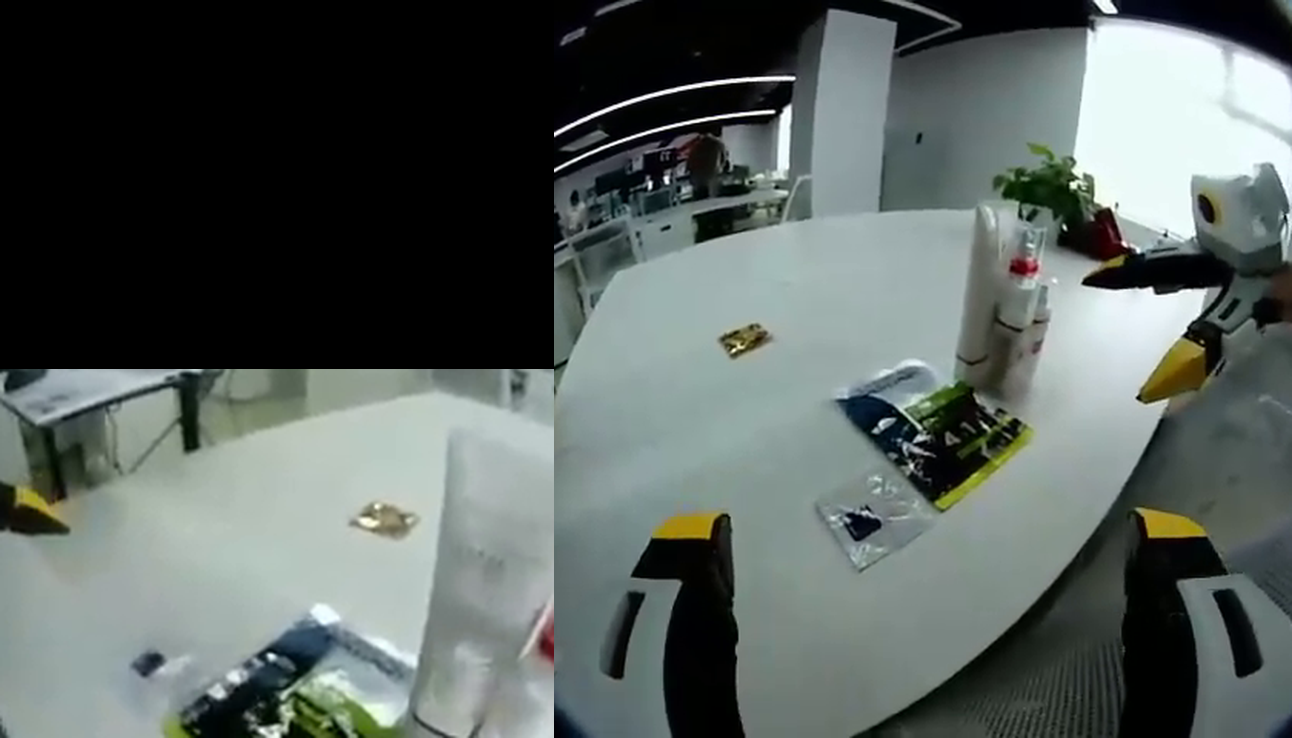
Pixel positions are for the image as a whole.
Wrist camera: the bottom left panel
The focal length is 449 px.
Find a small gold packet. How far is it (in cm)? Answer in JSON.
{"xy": [386, 517], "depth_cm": 49.8}
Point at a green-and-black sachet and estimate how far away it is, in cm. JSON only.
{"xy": [291, 724], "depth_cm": 26.9}
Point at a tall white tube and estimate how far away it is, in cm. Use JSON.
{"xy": [489, 576], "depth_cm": 17.1}
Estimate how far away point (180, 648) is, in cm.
31.9
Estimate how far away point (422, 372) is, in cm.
231.1
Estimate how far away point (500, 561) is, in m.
0.167
